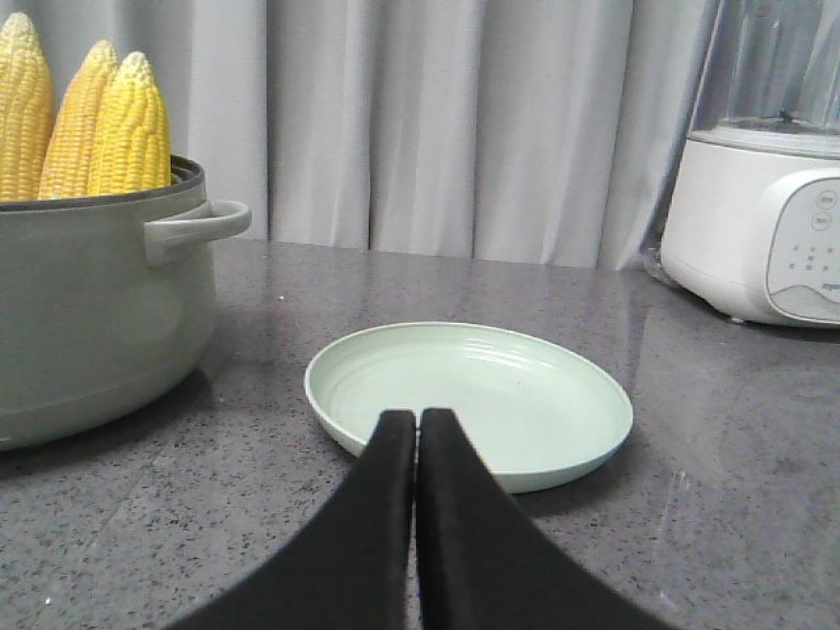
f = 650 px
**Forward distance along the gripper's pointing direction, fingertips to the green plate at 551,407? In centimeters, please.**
About 26.9 cm along the axis.

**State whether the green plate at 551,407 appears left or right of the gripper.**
Right, that's it.

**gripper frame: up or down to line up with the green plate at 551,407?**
Move down.

